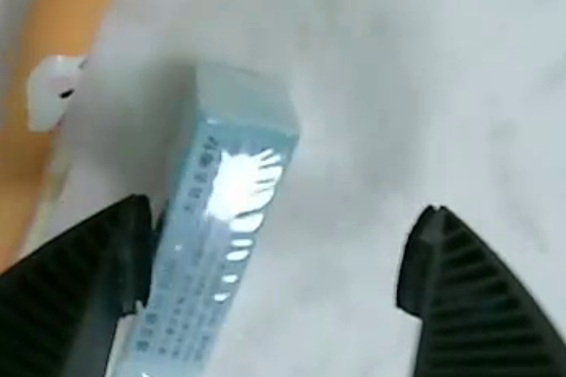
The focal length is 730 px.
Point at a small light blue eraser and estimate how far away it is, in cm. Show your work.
Pixel: (239, 130)
Edge pixels: (160, 222), (255, 247)
Size in pixels = √((255 − 160)² + (247 − 222)²) = 98 px
Physical size ≈ 1.7 cm
Depth = focal length × physical size / size in pixels = 730 × 1.7 / 98 = 12.7 cm
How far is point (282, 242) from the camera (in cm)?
14.4
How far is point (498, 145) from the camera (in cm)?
13.2
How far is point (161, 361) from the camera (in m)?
0.140
